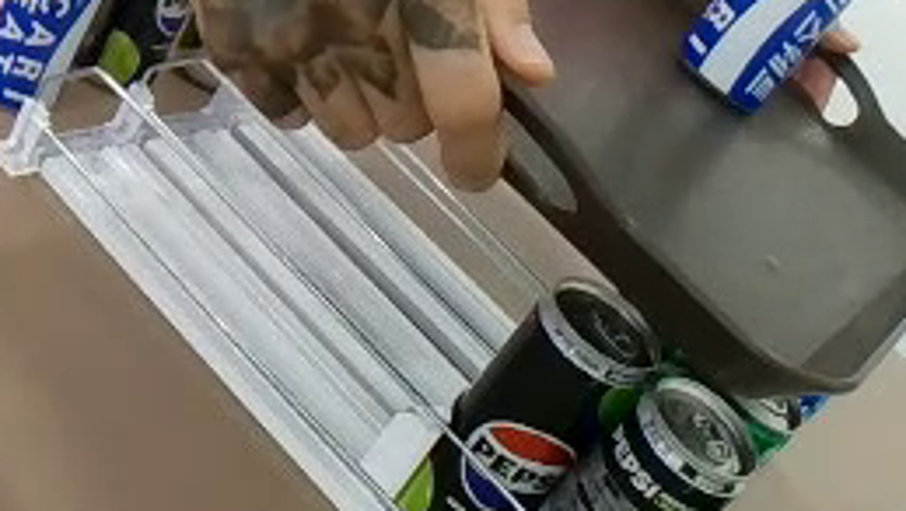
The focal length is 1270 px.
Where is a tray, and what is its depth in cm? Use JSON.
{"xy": [781, 239], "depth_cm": 56.0}
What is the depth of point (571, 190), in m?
0.444
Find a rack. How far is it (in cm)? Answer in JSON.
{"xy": [348, 327], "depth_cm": 65.7}
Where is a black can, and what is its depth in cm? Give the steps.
Pixel: (578, 355)
Edge pixels: (481, 379), (572, 460)
Size in the image = √((572 − 481)² + (460 − 379)²) = 122 px
Real size ≈ 5.1 cm
Depth = focal length × real size ÷ size in the image = 1270 × 5.1 ÷ 122 = 53.1 cm
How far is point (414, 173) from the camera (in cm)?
82.7
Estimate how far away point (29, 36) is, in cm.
60.1
